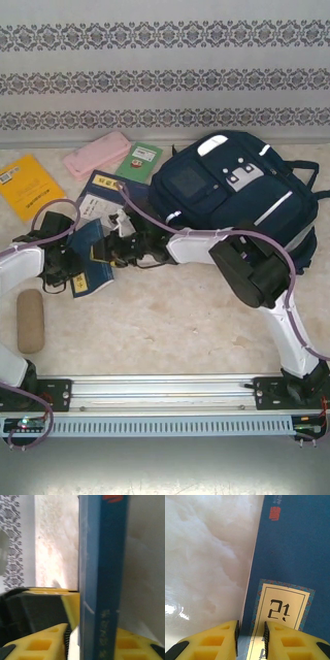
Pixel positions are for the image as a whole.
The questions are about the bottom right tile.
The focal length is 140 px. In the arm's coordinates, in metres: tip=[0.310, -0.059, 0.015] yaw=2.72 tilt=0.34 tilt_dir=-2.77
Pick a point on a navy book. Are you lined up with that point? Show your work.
Navy book: pixel (308, 546)
Where the gripper would land: (252, 628)
Gap right in the picture ≈ 0.035 m
Gap up in the picture ≈ 0.055 m
Picture right, in the arm's axes = (cos(yaw), sin(yaw)) = (cos(2.72), sin(2.72)) = (-0.912, 0.409)
Picture up, in the arm's axes = (-sin(yaw), cos(yaw)) = (-0.409, -0.912)
Move = gap right * picture right + gap up * picture up = 0.035 * (-0.912, 0.409) + 0.055 * (-0.409, -0.912) = (-0.054, -0.036) m
Goal = tip + move = (0.310, -0.059) + (-0.054, -0.036) = (0.256, -0.095) m
Distance to move = sqrt((-0.054)^2 + (-0.036)^2) = 0.065 m
Lined up (within 0.02 m)? 0.065 >= 0.02, so no
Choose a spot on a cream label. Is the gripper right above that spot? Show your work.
Cream label: pixel (284, 605)
Where the gripper would land: (252, 628)
Gap right in the picture ≈ 0.021 m
Gap up in the picture ≈ 0.017 m
Picture right, in the arm's axes = (cos(yaw), sin(yaw)) = (cos(2.72), sin(2.72)) = (-0.912, 0.409)
Picture up, in the arm's axes = (-sin(yaw), cos(yaw)) = (-0.409, -0.912)
Move = gap right * picture right + gap up * picture up = 0.021 * (-0.912, 0.409) + 0.017 * (-0.409, -0.912) = (-0.026, -0.007) m
Goal = tip + move = (0.310, -0.059) + (-0.026, -0.007) = (0.284, -0.066) m
Distance to move = sqrt((-0.026)^2 + (-0.007)^2) = 0.027 m
Lined up (within 0.02 m)? 0.027 >= 0.02, so no
